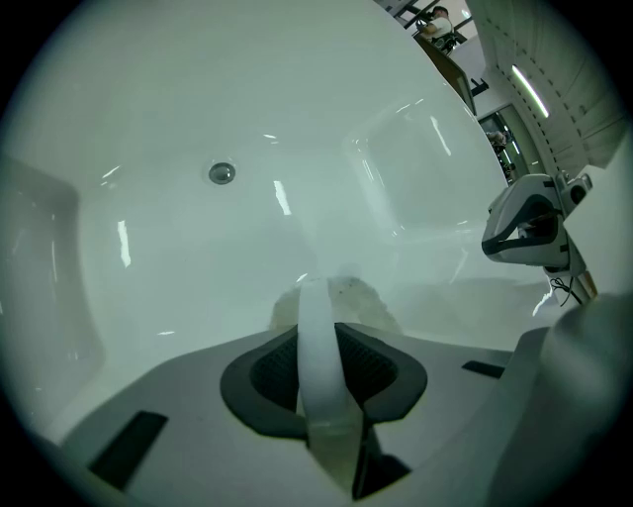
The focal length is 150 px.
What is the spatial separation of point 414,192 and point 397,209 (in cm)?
9.1

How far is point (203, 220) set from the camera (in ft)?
0.91

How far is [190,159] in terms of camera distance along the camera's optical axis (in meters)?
0.26

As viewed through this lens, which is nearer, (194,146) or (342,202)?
(194,146)

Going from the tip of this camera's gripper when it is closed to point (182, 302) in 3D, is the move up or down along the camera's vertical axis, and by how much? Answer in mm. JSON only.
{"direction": "down", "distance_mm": 48}

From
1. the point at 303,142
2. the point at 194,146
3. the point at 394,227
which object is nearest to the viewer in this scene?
the point at 194,146

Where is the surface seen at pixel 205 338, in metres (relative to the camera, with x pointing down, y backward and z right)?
(0.179, -0.245, -0.236)

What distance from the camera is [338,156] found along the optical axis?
47.3 cm

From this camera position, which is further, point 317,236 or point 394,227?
point 394,227

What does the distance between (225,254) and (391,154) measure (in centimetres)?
64.1

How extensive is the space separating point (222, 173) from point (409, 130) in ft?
2.10

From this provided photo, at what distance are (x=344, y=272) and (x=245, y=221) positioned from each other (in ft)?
0.98

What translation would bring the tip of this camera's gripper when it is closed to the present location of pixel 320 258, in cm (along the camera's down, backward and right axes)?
(-3.8, -29.2, 0.0)

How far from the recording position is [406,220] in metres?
0.51

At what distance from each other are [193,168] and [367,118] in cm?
57.3

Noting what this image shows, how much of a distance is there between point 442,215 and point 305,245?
49.2 centimetres

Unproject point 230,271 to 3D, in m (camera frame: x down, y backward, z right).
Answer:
(0.040, -0.296, -0.188)

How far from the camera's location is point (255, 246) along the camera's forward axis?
0.33 m

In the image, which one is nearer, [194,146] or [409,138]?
[194,146]

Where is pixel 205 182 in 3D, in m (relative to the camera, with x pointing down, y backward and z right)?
(-0.166, -0.284, -0.264)

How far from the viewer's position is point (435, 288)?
0.46 m

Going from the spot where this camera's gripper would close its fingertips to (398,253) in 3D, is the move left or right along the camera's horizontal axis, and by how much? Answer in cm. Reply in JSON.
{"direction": "right", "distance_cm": 28.7}

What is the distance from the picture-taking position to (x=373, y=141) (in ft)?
1.63

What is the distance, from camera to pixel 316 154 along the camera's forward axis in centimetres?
43.2

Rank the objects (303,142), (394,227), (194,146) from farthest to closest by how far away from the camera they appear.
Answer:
(394,227)
(303,142)
(194,146)

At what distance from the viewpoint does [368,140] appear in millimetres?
494

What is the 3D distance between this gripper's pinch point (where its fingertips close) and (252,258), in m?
0.27
